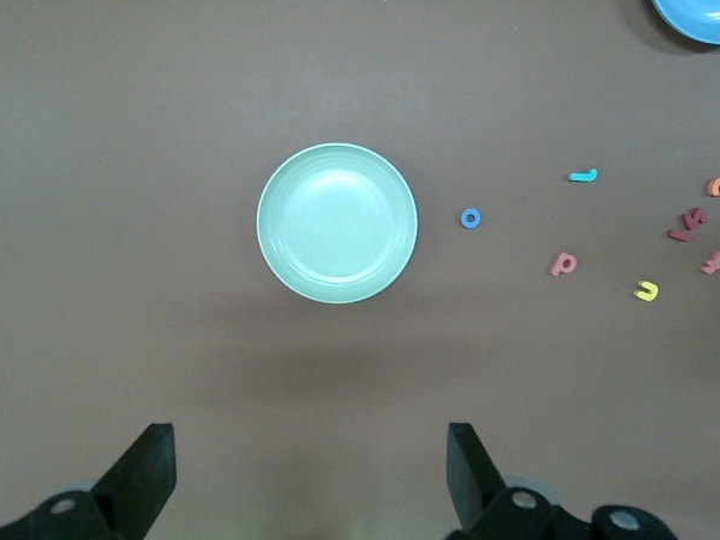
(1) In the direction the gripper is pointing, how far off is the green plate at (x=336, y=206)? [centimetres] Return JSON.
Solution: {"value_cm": 42.6}
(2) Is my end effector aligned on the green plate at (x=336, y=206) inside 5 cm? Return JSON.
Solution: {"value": false}
